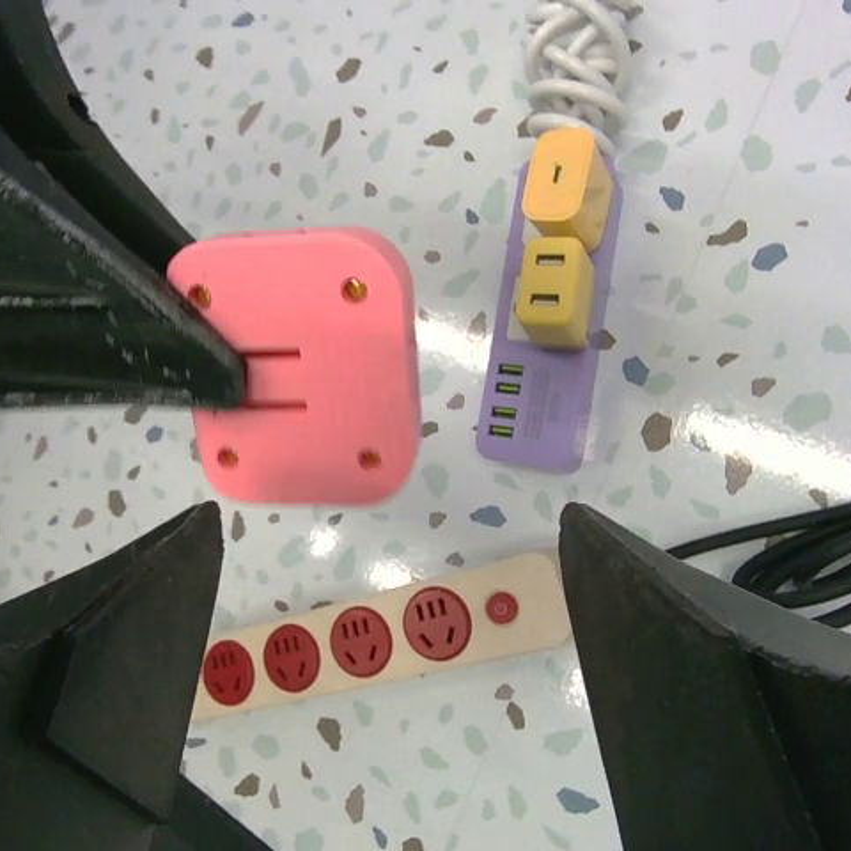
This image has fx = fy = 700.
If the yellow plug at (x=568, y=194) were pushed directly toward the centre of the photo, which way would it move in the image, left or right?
left
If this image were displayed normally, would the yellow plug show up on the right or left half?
right
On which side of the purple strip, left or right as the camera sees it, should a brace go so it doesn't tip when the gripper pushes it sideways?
right
